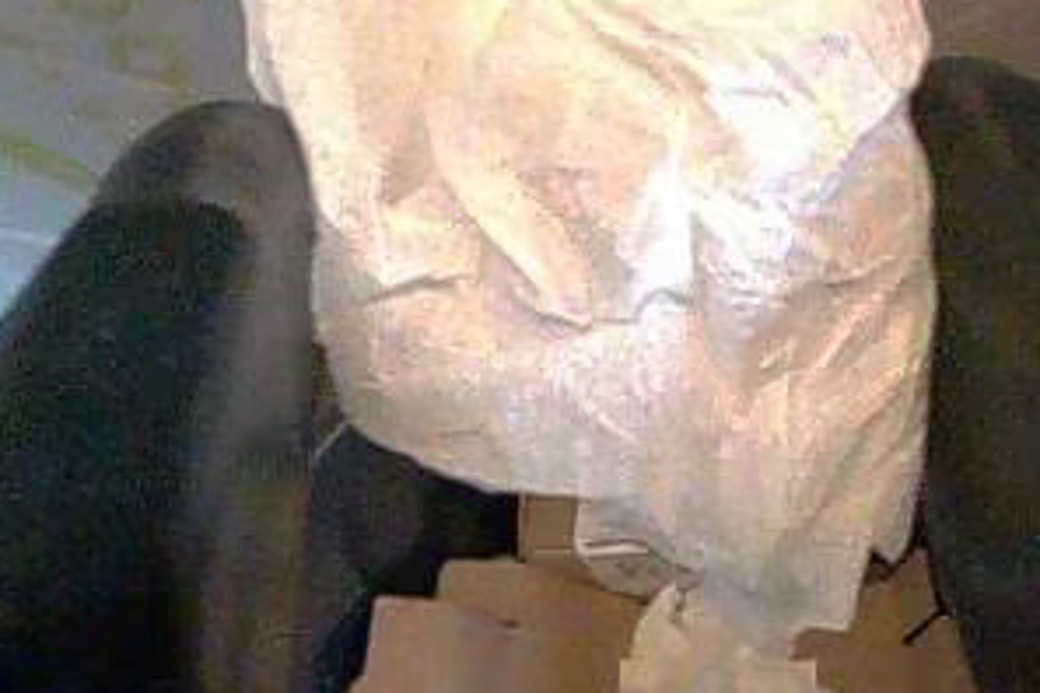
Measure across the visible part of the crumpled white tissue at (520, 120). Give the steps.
Real size ≈ 3.8 cm
Opposite edges: (287, 114), (906, 132)
Size in the image = √((906 − 287)² + (132 − 114)²) = 619 px
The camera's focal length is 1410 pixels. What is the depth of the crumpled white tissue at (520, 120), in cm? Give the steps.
Depth = focal length × real size ÷ size in the image = 1410 × 3.8 ÷ 619 = 8.7 cm
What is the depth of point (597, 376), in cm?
8.2
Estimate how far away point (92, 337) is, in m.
0.064
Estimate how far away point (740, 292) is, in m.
0.081
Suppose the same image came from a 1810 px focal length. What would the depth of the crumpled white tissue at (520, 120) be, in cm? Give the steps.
Depth = focal length × real size ÷ size in the image = 1810 × 3.8 ÷ 619 = 11.1 cm
